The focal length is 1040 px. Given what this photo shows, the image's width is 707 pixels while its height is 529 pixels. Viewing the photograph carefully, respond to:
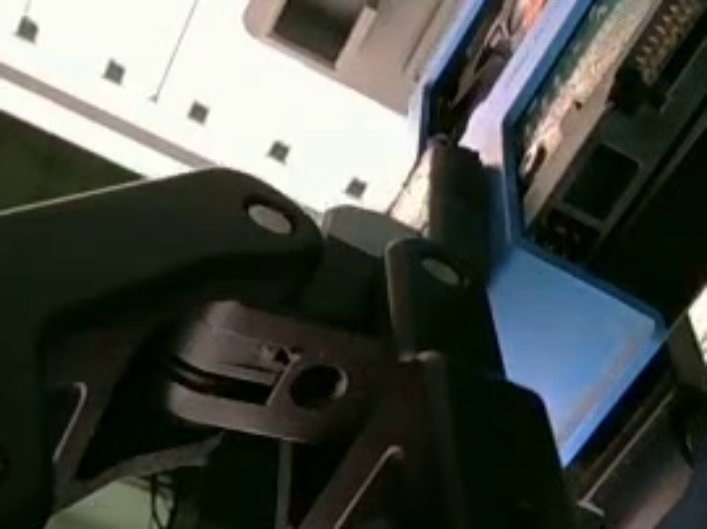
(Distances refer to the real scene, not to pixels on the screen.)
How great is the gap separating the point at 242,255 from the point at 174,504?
54.62 inches

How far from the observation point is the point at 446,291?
0.113 metres

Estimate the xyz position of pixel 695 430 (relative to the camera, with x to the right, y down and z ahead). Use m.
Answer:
(0.042, 0.020, 0.123)

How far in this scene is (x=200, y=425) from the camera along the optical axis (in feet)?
0.355

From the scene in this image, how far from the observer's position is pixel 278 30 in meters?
0.429

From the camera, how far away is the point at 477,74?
21.0 centimetres

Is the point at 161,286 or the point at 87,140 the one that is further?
the point at 87,140

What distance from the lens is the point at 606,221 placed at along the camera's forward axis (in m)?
0.136

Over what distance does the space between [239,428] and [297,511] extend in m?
0.010

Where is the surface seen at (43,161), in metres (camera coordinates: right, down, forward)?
(-0.397, -0.132, 1.403)

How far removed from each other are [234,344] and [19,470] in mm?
35

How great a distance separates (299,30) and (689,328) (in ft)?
1.048

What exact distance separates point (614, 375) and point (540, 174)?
3.0cm

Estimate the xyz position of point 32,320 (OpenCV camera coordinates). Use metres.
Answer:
(-0.025, 0.005, 0.085)

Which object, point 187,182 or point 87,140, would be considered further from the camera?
point 87,140

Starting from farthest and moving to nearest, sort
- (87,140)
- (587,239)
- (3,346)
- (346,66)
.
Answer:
(87,140) > (346,66) > (587,239) > (3,346)

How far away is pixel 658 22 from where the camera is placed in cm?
12.8

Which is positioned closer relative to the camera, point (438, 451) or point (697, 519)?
point (438, 451)

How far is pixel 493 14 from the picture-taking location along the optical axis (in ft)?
0.737

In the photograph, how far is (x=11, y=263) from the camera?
9.0 cm

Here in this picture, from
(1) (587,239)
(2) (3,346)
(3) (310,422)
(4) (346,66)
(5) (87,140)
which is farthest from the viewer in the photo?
(5) (87,140)

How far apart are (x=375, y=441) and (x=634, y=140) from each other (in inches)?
2.27

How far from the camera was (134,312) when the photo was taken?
0.094 m
